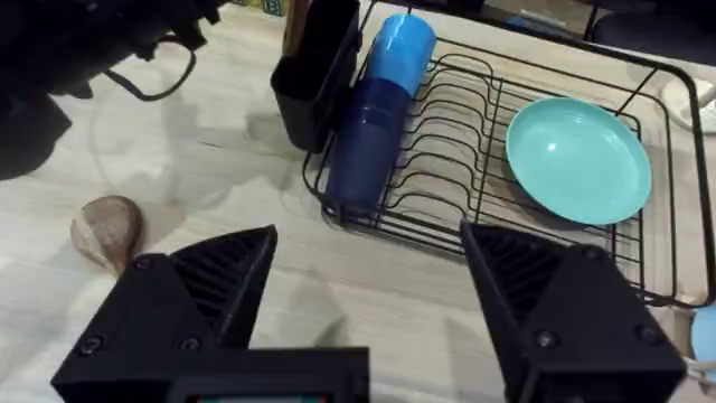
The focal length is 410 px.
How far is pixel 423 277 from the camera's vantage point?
453 mm

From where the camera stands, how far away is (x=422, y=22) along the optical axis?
502 millimetres

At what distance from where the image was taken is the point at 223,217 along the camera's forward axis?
468mm

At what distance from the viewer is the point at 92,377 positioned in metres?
0.102

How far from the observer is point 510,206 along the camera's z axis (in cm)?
49.5

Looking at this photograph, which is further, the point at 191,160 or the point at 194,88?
the point at 194,88

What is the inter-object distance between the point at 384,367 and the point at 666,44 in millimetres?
1402

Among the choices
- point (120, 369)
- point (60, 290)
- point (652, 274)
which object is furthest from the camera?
point (652, 274)

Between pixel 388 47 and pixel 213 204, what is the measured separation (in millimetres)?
274

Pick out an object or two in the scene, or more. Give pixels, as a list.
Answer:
- black utensil holder (319, 73)

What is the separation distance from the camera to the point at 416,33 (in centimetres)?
49.4

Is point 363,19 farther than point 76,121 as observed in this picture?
Yes

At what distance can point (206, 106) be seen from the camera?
533mm

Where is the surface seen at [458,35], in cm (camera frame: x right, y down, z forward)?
(14.4, -24.3, 61.8)

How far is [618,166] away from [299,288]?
414 millimetres

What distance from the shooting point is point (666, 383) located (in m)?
0.103

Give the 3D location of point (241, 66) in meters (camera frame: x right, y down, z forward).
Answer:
(-0.169, -0.179, 0.567)

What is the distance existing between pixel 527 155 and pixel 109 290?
19.63 inches
